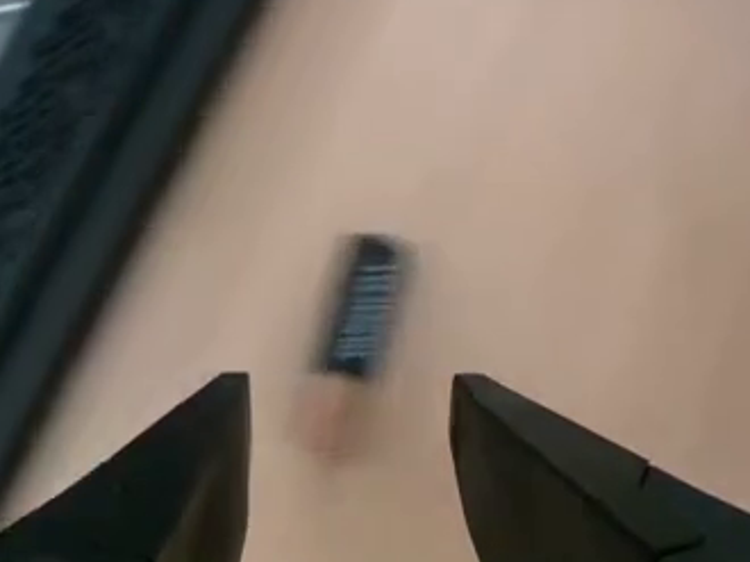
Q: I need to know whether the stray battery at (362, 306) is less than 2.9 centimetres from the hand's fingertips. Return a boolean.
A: False
